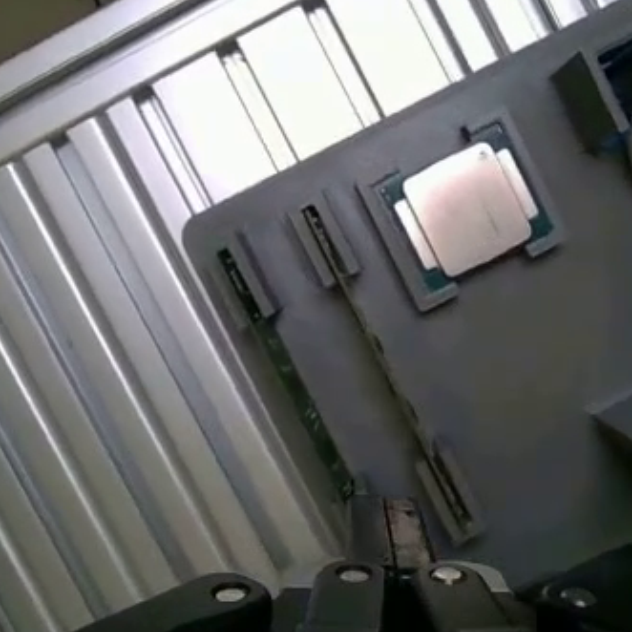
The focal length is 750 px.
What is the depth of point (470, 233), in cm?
28.6
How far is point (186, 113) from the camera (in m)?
0.31
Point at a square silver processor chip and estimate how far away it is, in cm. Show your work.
Position in the image: (468, 209)
Endpoints: (410, 238), (524, 181)
Apparent span = sqrt((524 - 410)^2 + (238 - 181)^2) = 127 px
Physical span ≈ 4.9 cm
Distance = focal length * physical span / apparent span = 750 * 4.9 / 127 = 28.9 cm
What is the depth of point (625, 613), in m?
0.10
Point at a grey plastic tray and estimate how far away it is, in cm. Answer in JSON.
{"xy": [503, 361], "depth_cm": 30.2}
